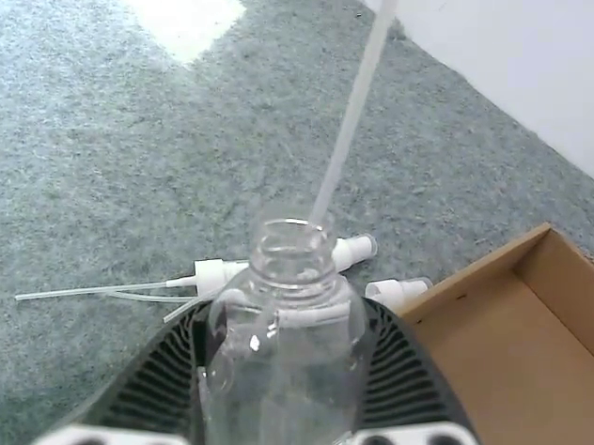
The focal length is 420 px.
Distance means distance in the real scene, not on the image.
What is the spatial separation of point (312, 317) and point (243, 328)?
18 mm

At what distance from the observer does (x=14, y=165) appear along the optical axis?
0.936 ft

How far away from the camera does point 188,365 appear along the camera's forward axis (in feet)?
0.319

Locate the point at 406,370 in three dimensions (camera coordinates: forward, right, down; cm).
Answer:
(9.3, 2.4, 3.2)

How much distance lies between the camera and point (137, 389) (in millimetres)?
85

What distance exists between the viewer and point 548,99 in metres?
0.406

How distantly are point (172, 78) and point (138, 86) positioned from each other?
0.096 ft

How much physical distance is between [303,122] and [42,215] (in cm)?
20.2

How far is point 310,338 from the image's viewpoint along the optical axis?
4.26 inches

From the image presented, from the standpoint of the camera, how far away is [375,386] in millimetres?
91

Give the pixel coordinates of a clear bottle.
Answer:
[286,268]

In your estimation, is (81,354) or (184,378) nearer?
(184,378)

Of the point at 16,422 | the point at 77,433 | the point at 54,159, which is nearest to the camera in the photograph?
the point at 77,433

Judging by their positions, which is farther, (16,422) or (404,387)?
(16,422)

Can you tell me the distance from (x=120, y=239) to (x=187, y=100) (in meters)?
0.136

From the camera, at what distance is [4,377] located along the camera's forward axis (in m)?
0.215

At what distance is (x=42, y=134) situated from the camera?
11.95 inches

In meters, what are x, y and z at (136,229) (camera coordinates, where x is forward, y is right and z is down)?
(0.275, -0.103, 0.005)
